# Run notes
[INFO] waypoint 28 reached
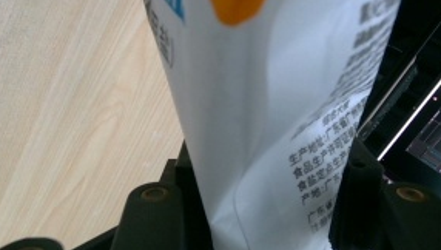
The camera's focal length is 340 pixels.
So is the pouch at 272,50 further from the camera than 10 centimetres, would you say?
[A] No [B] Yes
[A] No
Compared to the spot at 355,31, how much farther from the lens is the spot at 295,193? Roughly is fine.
2 centimetres
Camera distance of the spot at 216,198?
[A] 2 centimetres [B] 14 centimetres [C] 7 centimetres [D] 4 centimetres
[C] 7 centimetres
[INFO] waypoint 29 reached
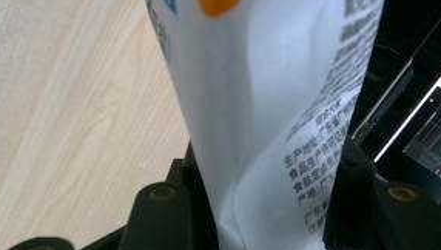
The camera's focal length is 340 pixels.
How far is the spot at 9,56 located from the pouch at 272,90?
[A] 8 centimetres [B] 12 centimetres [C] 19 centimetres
[C] 19 centimetres
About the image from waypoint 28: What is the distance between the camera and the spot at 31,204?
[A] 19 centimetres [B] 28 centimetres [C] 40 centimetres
[B] 28 centimetres
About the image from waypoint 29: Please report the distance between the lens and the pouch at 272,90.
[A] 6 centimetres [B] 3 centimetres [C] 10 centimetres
[A] 6 centimetres
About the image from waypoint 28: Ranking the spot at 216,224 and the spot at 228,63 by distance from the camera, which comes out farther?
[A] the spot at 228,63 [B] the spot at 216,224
[B] the spot at 216,224
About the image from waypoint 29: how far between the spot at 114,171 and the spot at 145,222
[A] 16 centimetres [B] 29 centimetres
[B] 29 centimetres
